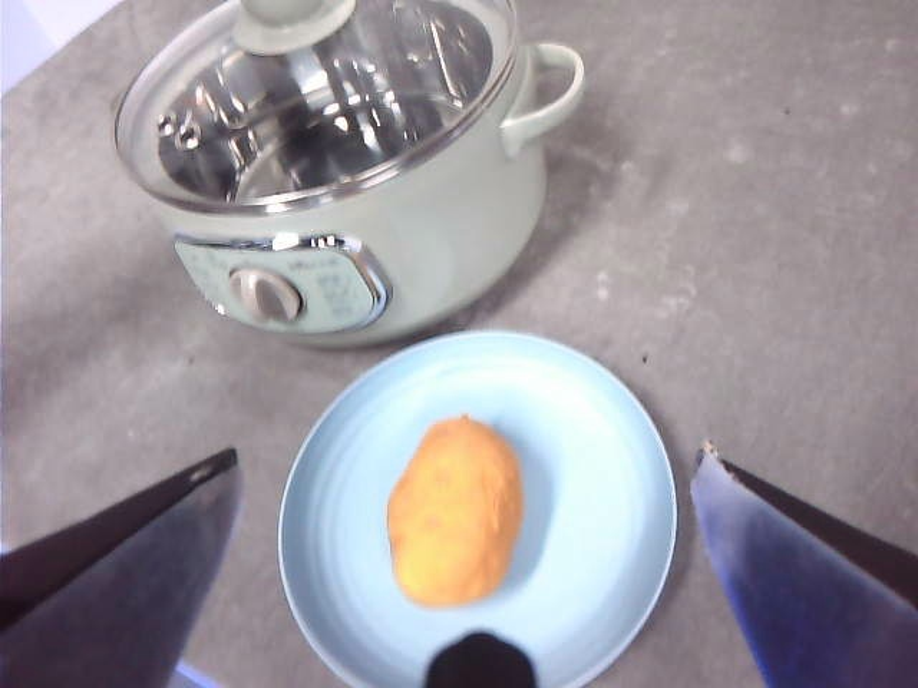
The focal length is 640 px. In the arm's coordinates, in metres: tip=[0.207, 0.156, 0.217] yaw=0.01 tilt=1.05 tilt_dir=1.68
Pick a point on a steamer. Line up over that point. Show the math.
Steamer: at (432, 215)
Spot straight below the gripper: (539, 684)
Error right in the image ≈ -0.037 m
Error up in the image ≈ 0.203 m
Image right, in the arm's axes = (cos(yaw), sin(yaw)) = (cos(0.01), sin(0.01)) = (1.000, 0.010)
Image up, in the arm's axes = (-sin(yaw), cos(yaw)) = (-0.010, 1.000)
Move = error right * image right + error up * image up = -0.037 * (1.000, 0.010) + 0.203 * (-0.010, 1.000) = (-0.039, 0.203) m
Target = tip + move = (0.207, 0.156) + (-0.039, 0.203) = (0.168, 0.359) m
Distance to move = sqrt((-0.039)^2 + 0.203^2) = 0.207 m
Lined up already (within 0.02 m)? 0.207 >= 0.02, so no
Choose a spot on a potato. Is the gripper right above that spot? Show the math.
Potato: at (455, 508)
Spot straight below the gripper: (539, 684)
Error right in the image ≈ -0.030 m
Error up in the image ≈ 0.061 m
Image right, in the arm's axes = (cos(yaw), sin(yaw)) = (cos(0.01), sin(0.01)) = (1.000, 0.010)
Image up, in the arm's axes = (-sin(yaw), cos(yaw)) = (-0.010, 1.000)
Move = error right * image right + error up * image up = -0.030 * (1.000, 0.010) + 0.061 * (-0.010, 1.000) = (-0.031, 0.061) m
Target = tip + move = (0.207, 0.156) + (-0.031, 0.061) = (0.176, 0.217) m
Distance to move = sqrt((-0.031)^2 + 0.061^2) = 0.068 m
Lined up (within 0.02 m)? 0.068 >= 0.02, so no
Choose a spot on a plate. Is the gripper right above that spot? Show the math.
Plate: at (603, 459)
Spot straight below the gripper: (539, 684)
Error right in the image ≈ 0.042 m
Error up in the image ≈ 0.104 m
Image right, in the arm's axes = (cos(yaw), sin(yaw)) = (cos(0.01), sin(0.01)) = (1.000, 0.010)
Image up, in the arm's axes = (-sin(yaw), cos(yaw)) = (-0.010, 1.000)
Move = error right * image right + error up * image up = 0.042 * (1.000, 0.010) + 0.104 * (-0.010, 1.000) = (0.041, 0.104) m
Target = tip + move = (0.207, 0.156) + (0.041, 0.104) = (0.248, 0.260) m
Distance to move = sqrt(0.041^2 + 0.104^2) = 0.112 m
Lined up (within 0.02 m)? 0.112 >= 0.02, so no
